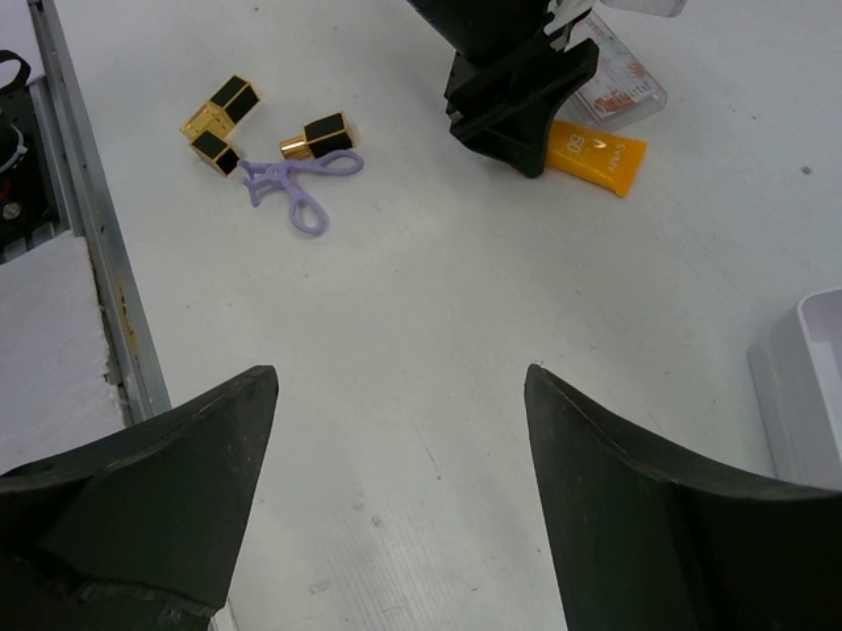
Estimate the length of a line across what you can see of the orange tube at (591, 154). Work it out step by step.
True size: about 3.9 cm
Edge pixels: (583, 178), (601, 131)
Size in the image = sqrt((601 - 583)^2 + (178 - 131)^2) = 50 px
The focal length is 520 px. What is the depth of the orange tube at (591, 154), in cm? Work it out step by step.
Depth = focal length * true size / size in the image = 520 * 3.9 / 50 = 40.6 cm
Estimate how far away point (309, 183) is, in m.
0.438
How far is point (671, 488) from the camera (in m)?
0.066
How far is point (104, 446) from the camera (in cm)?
8.9
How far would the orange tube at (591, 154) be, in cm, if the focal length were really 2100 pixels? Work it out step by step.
Depth = focal length * true size / size in the image = 2100 * 3.9 / 50 = 163.8 cm
